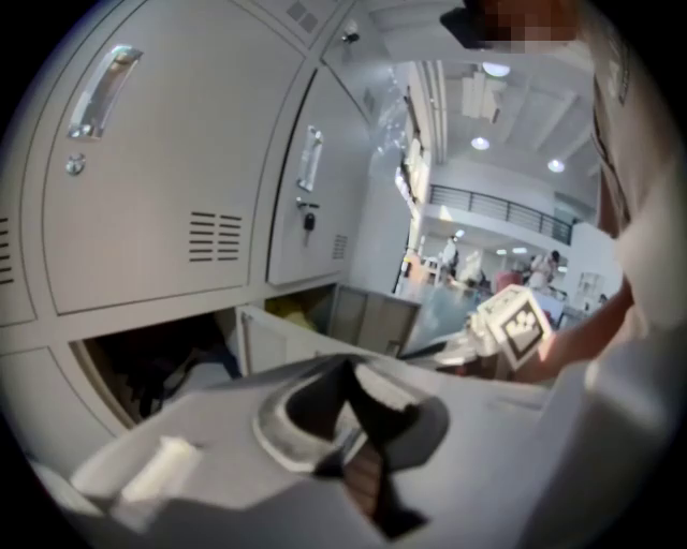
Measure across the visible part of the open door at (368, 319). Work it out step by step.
Physical span ≈ 25.0 cm
Edge pixels: (331, 309), (410, 331)
Apparent span = sqrt((410 - 331)^2 + (331 - 309)^2) = 82 px
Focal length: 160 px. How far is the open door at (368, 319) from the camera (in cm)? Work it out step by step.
Depth = focal length * physical span / apparent span = 160 * 25.0 / 82 = 48.8 cm
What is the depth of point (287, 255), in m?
0.285
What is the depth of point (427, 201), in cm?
508.3
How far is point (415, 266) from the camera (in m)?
4.508
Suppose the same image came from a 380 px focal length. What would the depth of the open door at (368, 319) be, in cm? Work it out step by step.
Depth = focal length * physical span / apparent span = 380 * 25.0 / 82 = 115.9 cm
